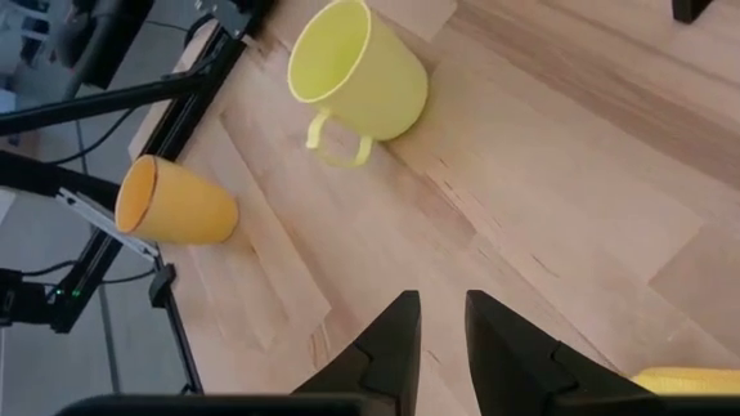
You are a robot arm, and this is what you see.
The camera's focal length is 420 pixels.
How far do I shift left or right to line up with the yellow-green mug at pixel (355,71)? 4.8 cm to the left, more or less.
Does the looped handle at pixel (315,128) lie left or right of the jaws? Easy: left.
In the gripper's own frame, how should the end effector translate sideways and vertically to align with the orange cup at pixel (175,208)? To line the gripper up with the orange cup at pixel (175,208) in its own frame, it should move 25.0 cm to the left and 6.9 cm down.
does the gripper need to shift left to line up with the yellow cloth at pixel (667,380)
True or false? False
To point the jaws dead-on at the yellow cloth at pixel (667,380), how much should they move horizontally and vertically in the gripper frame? The alignment correction needed for the yellow cloth at pixel (667,380) in the gripper frame is 12.2 cm to the right and 8.9 cm down.
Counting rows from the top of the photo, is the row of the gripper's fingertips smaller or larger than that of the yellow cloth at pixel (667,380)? The row number is smaller for the gripper's fingertips.
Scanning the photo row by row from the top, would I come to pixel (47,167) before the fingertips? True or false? True.
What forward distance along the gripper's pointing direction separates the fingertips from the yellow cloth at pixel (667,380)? Approx. 7.7 cm.
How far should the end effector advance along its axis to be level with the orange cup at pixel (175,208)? I'd say 31.5 cm.
